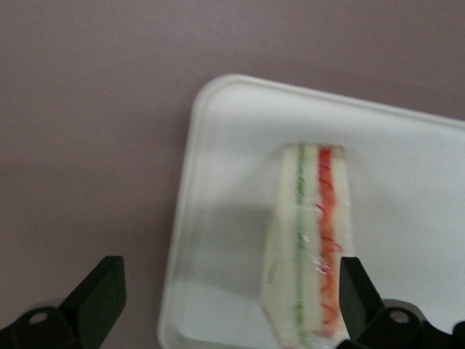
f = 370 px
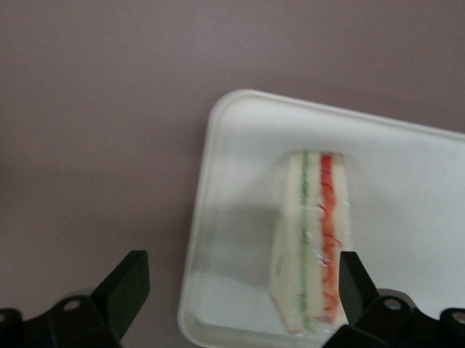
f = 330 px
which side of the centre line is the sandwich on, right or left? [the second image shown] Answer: right
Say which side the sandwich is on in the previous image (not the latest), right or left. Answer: right
